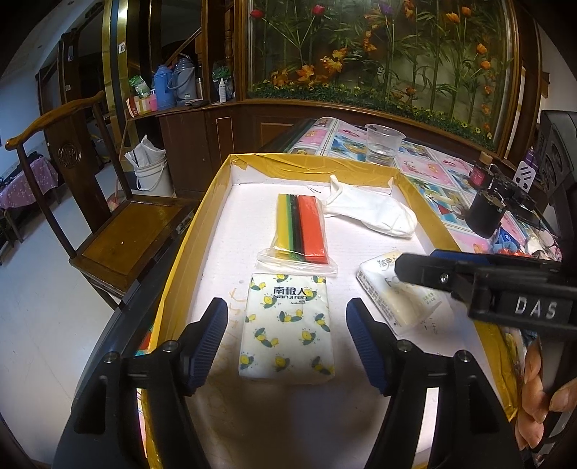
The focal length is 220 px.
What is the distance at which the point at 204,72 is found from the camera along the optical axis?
1.09 m

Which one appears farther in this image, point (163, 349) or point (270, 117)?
point (270, 117)

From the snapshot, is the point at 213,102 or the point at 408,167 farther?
the point at 213,102

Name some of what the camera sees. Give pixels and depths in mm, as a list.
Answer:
- white bucket (150,173): 1455 mm
- wooden chair (108,231): 631 mm

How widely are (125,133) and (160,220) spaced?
149.6cm

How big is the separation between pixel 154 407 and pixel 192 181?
169.5 centimetres

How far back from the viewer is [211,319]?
9.5 centimetres

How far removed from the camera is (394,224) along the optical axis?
0.22 meters

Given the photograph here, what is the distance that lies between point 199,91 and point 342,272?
1.64 metres

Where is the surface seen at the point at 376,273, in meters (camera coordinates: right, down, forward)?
(0.071, 0.024, 0.167)

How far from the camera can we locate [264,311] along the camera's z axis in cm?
13.2

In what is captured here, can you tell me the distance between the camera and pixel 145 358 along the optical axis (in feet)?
0.22

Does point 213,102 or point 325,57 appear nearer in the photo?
point 325,57

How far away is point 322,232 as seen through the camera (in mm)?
203

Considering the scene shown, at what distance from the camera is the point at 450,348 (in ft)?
0.43

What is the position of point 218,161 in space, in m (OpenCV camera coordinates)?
(-0.485, -0.567, 1.426)

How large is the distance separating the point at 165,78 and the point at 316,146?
57.52 inches

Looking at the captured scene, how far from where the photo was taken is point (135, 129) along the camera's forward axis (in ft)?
4.51
